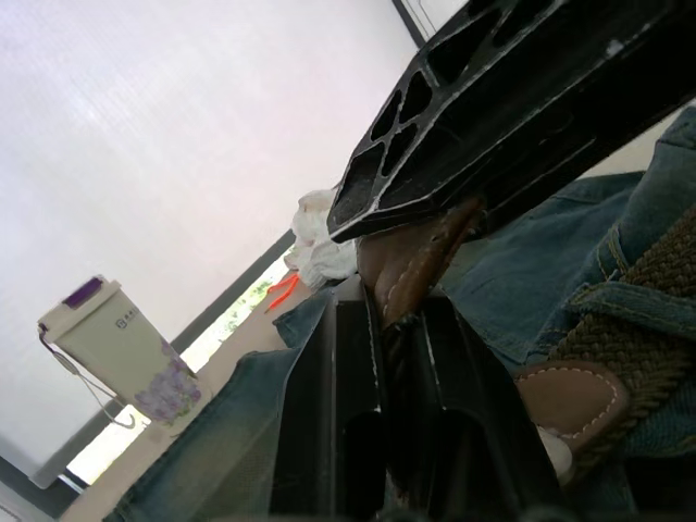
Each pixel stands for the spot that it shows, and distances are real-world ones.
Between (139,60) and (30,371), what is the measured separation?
609 millimetres

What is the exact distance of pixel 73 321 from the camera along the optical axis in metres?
0.41

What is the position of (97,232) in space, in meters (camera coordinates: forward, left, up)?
(0.748, 0.442, 0.049)

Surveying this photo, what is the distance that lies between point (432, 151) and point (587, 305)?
72mm

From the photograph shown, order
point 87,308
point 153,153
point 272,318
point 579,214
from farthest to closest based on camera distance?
point 153,153 > point 272,318 > point 87,308 > point 579,214

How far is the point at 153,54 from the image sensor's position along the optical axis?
2.843 ft

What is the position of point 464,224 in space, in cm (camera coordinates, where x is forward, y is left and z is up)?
(6.6, -1.8, 0.5)

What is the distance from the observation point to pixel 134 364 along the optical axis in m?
0.43

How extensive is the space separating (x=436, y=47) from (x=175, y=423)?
470mm

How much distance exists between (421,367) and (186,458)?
0.39 meters

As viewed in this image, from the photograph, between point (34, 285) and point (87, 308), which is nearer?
point (87, 308)

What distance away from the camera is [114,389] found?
0.43 meters

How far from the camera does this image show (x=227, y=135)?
3.078ft

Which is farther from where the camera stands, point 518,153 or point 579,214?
point 579,214

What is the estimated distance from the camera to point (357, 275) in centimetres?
8.3

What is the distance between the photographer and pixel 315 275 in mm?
518

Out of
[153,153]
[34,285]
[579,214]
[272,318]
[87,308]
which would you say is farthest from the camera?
[153,153]

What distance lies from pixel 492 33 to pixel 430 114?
0.046 ft

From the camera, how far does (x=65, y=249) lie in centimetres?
71.4

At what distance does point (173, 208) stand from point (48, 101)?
276 mm

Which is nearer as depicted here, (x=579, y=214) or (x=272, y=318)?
(x=579, y=214)

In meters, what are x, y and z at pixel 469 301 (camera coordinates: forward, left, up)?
(0.305, -0.086, -0.030)

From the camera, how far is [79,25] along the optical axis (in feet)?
2.61
